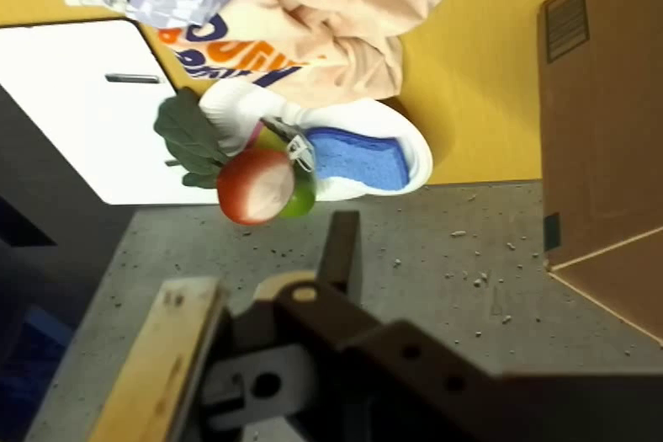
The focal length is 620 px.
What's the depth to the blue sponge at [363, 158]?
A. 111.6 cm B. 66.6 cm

B

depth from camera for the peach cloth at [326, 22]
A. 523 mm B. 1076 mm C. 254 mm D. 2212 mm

A

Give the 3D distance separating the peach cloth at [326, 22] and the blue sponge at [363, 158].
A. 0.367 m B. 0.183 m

B

